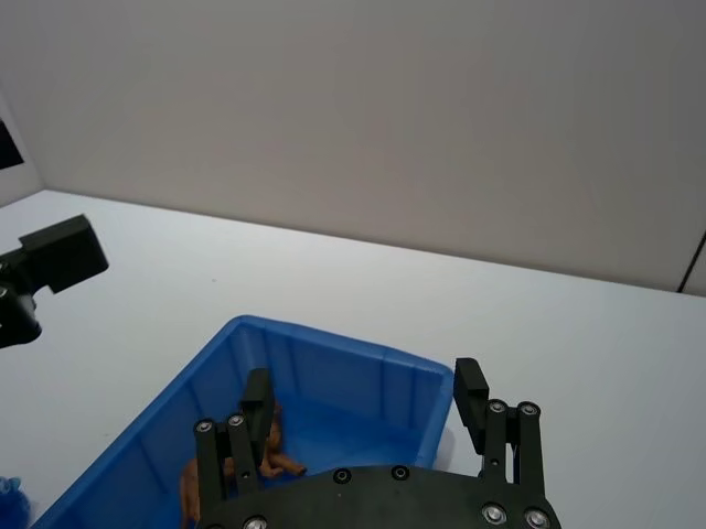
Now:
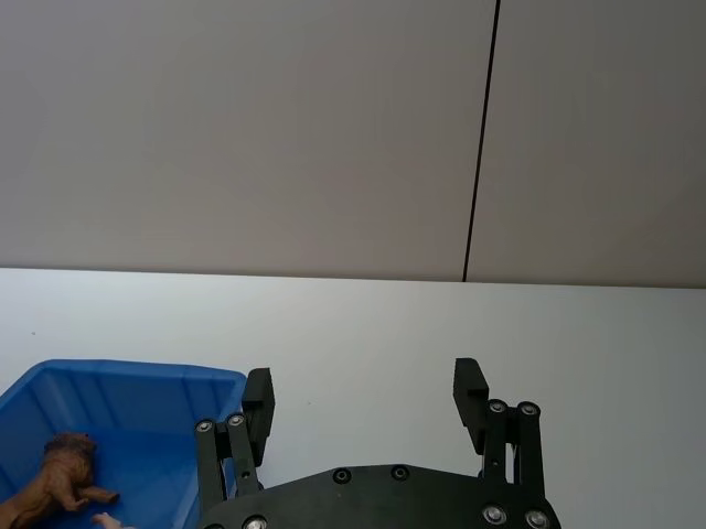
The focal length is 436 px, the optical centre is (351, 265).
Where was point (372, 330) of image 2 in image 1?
[568, 334]
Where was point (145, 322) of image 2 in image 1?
[315, 286]
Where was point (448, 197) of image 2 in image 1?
[690, 188]
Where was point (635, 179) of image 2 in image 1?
out of view
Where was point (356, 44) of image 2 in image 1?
out of view
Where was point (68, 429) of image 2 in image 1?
hidden
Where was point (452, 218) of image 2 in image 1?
[689, 214]
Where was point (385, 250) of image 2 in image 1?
[586, 243]
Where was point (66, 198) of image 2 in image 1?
[249, 152]
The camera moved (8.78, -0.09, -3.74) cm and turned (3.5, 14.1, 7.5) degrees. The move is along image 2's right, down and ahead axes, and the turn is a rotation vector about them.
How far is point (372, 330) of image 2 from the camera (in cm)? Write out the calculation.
In image 1: (568, 334)
Lens distortion: small
With the camera's turn undone = (568, 334) rotated by (-3.5, -14.1, -7.5) degrees = (456, 334)
Parallax in x = 456 - 372 = 84 px
Pixels from centre = 456 - 351 = 105 px
Depth = (focal length · move right - pixels from centre · move ahead) / parallax = (436 · 8.78 - 105 · (-3.74)) / 84 = (3828.08 - (-392.7)) / 84 = 4220.78 / 84 = 50.2 cm
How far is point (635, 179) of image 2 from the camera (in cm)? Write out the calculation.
In image 1: out of view, so can't triangulate
Depth ≈ 48.7 cm
